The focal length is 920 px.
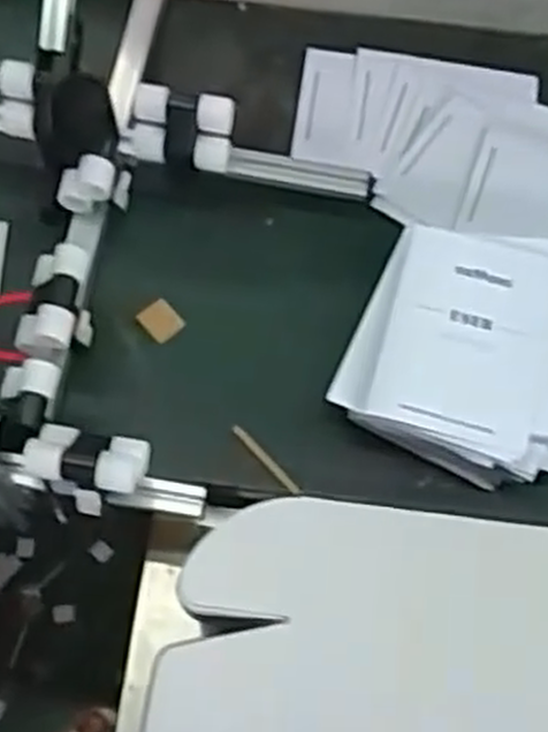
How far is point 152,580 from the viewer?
620 mm

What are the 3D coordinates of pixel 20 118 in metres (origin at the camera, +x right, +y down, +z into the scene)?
(-0.169, -0.164, 0.642)

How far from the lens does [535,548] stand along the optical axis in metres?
0.535

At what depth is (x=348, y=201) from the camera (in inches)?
25.48

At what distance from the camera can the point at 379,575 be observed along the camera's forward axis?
55.1 centimetres

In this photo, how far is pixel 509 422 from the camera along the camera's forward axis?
55.7 cm

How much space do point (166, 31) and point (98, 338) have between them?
250 millimetres

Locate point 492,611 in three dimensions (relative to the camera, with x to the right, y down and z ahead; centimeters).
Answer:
(13.3, 14.9, 54.6)

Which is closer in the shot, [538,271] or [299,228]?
[538,271]

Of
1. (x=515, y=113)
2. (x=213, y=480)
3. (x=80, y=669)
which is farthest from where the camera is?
(x=80, y=669)

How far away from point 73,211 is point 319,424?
217 millimetres

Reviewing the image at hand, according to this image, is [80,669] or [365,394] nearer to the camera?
[365,394]

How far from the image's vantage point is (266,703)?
0.551 metres

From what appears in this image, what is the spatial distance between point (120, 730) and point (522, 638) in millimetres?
261

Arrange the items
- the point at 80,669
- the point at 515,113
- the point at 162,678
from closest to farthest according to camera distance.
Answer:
1. the point at 162,678
2. the point at 515,113
3. the point at 80,669

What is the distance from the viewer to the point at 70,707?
1.191 m

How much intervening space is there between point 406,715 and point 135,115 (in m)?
0.423

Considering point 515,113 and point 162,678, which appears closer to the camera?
point 162,678

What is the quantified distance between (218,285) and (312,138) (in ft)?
0.424

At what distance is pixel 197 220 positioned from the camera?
26.12 inches

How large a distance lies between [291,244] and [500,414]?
0.197 meters

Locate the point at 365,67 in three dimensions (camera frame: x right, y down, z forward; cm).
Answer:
(6.7, -21.4, 69.3)

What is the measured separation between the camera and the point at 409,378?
0.571 m
